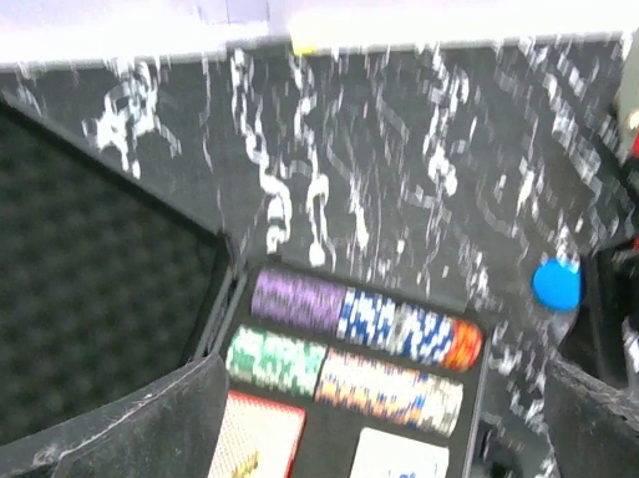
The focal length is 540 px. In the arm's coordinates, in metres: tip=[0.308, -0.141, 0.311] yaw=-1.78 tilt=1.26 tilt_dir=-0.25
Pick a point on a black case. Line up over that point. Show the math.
Black case: at (5, 149)
Where the gripper would land: (337, 461)
Error right in the picture: about -0.220 m
Error up in the picture: about 0.173 m
Picture right, in the arm's axes = (cos(yaw), sin(yaw)) = (cos(-1.78), sin(-1.78)) = (-0.208, -0.978)
Picture up, in the arm's axes = (-sin(yaw), cos(yaw)) = (0.978, -0.208)
Move = error right * picture right + error up * picture up = -0.220 * (-0.208, -0.978) + 0.173 * (0.978, -0.208) = (0.215, 0.179) m
Goal = tip + move = (0.308, -0.141) + (0.215, 0.179) = (0.523, 0.038) m
Length of the move = sqrt(0.215^2 + 0.179^2) = 0.280 m
Lined up before moving (within 0.02 m)? 0.280 >= 0.02, so no
